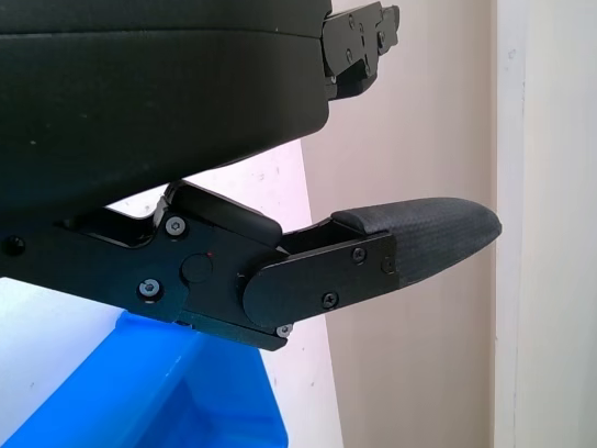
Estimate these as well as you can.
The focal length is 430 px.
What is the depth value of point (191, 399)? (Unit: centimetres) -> Approx. 32.7 centimetres
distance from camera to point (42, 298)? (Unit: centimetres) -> Approx. 21.9 centimetres
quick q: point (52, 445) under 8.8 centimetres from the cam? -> No
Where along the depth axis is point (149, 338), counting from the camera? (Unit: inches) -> Approx. 9.6 inches
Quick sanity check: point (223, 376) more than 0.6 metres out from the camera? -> No
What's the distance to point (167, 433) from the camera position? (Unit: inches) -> Approx. 12.1 inches
